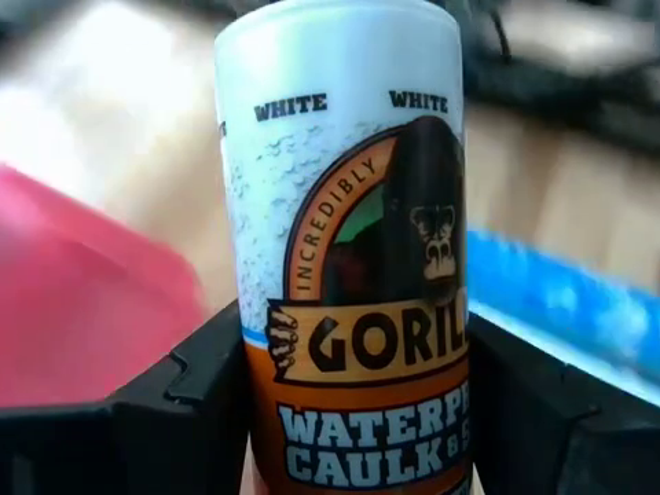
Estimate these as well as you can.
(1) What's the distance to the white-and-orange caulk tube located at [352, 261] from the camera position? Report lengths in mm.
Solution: Looks like 71 millimetres.
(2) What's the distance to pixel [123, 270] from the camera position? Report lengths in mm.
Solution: Looks like 340 millimetres.
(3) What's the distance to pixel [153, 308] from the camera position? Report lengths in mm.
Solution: Looks like 325 millimetres.
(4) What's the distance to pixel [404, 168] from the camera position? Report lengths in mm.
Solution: Looks like 72 millimetres.
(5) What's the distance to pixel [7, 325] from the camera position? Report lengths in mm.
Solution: Looks like 318 millimetres.
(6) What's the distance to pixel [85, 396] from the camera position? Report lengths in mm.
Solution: Looks like 294 millimetres.
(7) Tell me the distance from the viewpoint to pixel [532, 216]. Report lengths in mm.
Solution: Approximately 371 millimetres.
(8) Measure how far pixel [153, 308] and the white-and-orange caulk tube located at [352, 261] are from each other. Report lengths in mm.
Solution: Around 290 millimetres, point to point.
